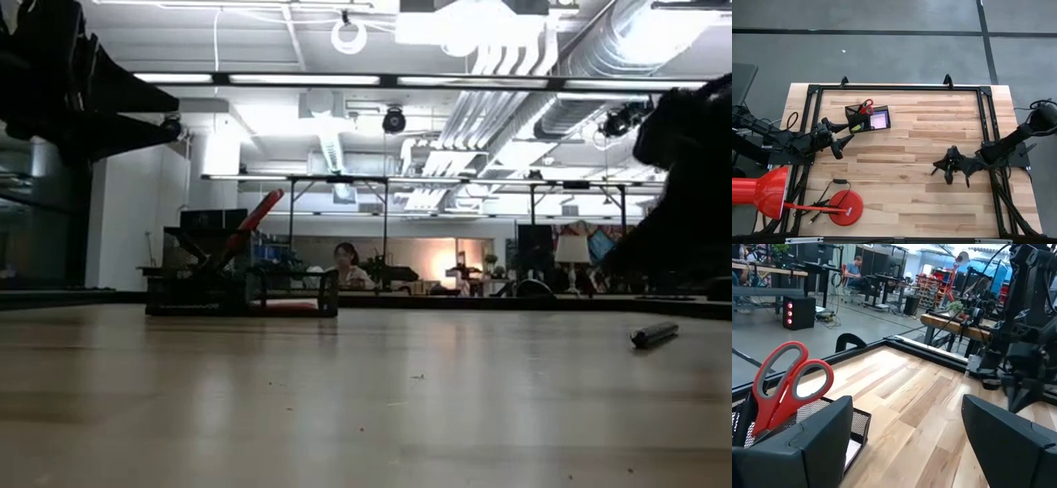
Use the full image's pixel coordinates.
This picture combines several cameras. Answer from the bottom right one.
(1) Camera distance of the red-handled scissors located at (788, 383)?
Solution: 22.4 centimetres
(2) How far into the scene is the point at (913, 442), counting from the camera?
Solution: 37.3 centimetres
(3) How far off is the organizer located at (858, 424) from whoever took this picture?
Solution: 33.5 centimetres
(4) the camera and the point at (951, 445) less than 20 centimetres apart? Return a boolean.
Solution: False
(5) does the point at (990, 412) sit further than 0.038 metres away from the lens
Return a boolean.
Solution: True
